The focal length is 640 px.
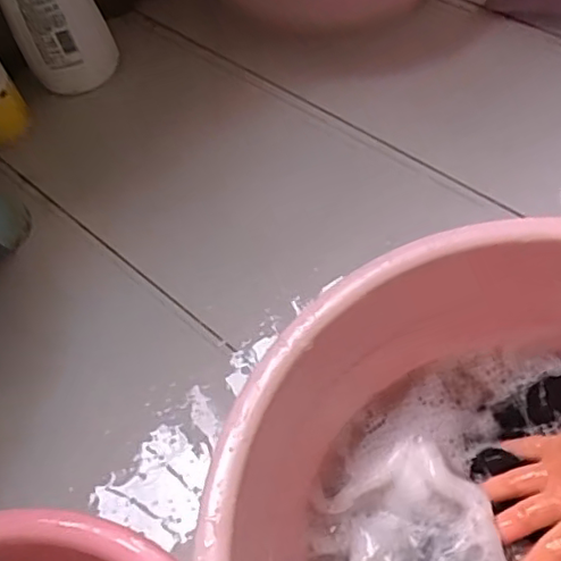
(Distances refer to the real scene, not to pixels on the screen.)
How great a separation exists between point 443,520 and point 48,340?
1.564ft

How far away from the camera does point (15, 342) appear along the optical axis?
27.79 inches

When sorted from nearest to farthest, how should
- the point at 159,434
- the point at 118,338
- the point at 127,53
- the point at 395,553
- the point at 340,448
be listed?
the point at 395,553, the point at 340,448, the point at 159,434, the point at 118,338, the point at 127,53

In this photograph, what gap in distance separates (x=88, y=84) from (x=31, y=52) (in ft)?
0.241

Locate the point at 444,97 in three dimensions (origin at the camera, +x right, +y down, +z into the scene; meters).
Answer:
(0.202, -0.225, 0.779)

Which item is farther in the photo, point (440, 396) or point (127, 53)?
point (127, 53)

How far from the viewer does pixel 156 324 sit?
0.774 metres

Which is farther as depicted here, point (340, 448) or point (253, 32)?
point (253, 32)

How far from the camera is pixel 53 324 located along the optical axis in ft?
2.398

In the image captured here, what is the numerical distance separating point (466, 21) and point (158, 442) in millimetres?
655

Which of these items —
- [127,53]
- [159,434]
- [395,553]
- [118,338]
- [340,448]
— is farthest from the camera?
[127,53]

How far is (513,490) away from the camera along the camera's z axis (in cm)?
45.8

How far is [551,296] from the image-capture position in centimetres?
47.2

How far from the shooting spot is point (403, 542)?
45.1 cm

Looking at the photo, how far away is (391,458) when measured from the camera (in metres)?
0.465

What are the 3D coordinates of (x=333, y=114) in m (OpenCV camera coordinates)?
(0.064, -0.199, 0.769)

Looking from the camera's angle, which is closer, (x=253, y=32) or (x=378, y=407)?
(x=378, y=407)

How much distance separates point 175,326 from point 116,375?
0.087m

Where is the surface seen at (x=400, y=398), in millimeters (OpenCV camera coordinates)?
(94, 92, 496)

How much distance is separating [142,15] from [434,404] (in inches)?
27.16

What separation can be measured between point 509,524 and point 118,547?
26.7 cm

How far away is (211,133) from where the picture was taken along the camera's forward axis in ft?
2.852

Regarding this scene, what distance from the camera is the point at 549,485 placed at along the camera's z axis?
448 millimetres
